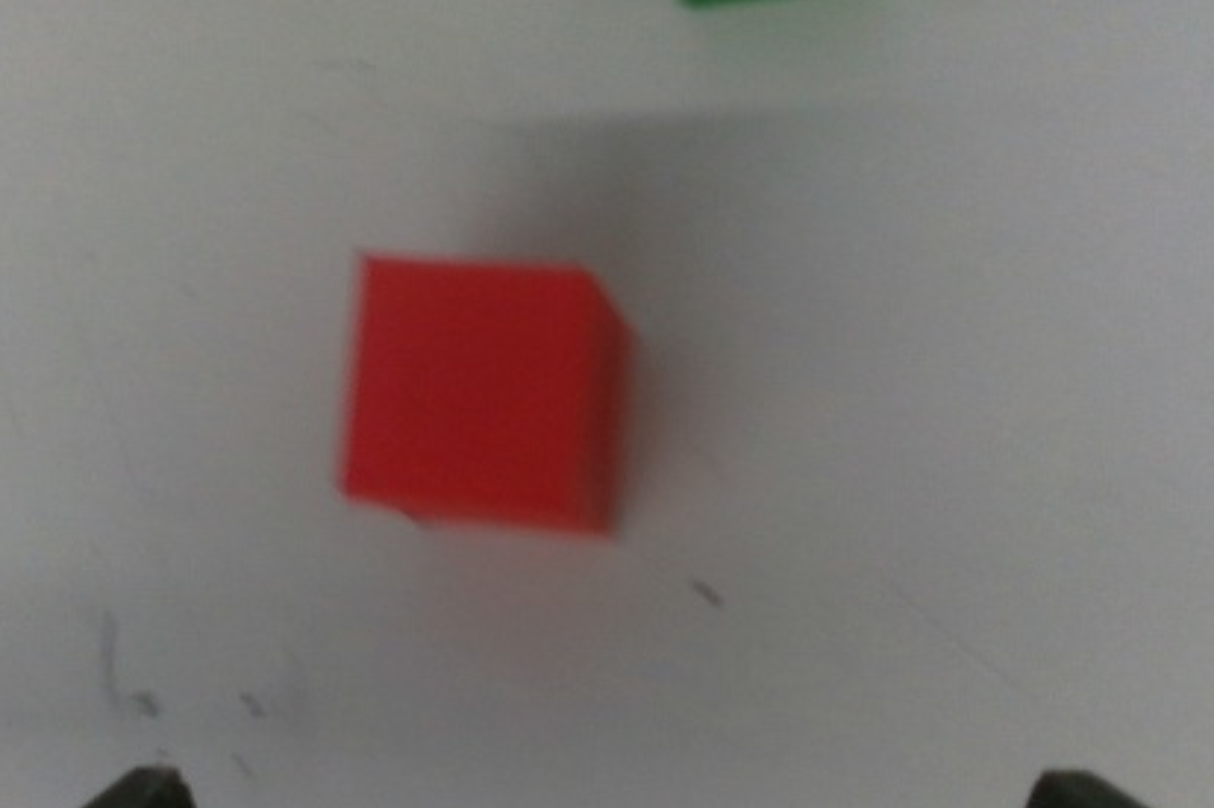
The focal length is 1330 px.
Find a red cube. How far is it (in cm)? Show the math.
Position in the image: (492, 348)
Opposite edges: (476, 517), (500, 266)
Apparent span = sqrt((500 - 476)^2 + (517 - 266)^2) = 252 px
True span ≈ 5.0 cm
Distance from the camera = focal length * true span / apparent span = 1330 * 5.0 / 252 = 26.4 cm
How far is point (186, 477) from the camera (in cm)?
33.4
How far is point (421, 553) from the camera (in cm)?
31.9
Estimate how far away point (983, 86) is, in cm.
30.1
